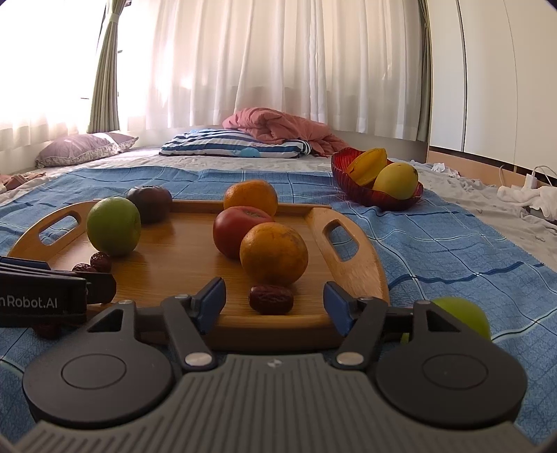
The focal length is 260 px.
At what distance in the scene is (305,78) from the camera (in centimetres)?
151.8

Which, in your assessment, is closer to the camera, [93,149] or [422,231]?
[422,231]

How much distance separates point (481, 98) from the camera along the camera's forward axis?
2.948ft

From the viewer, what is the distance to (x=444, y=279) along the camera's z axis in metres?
0.229

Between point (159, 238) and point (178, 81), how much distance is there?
5.301 ft

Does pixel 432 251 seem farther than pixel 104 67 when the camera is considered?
No

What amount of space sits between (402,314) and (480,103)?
1.451m

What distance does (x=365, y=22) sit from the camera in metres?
1.341

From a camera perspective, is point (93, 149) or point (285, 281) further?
point (93, 149)

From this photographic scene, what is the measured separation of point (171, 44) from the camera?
1361 millimetres

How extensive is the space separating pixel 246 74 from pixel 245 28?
0.345 metres

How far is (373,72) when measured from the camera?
148.5 cm

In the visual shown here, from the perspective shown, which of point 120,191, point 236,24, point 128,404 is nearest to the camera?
point 128,404

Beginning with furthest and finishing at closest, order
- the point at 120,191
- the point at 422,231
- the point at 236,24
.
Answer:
the point at 236,24
the point at 120,191
the point at 422,231

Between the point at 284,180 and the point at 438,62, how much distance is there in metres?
1.504

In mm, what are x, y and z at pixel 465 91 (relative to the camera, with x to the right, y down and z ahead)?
(1045, -717, 1012)

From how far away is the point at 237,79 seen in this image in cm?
150.4

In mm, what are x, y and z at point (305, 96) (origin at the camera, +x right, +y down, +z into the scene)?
(196, -826, 1563)

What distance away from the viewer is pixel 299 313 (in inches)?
6.95

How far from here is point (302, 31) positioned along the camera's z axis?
1.390 metres

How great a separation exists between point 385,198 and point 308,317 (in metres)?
0.376

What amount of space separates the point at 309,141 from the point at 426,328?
1.363 m

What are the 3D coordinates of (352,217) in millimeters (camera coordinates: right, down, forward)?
(121, -7, 396)
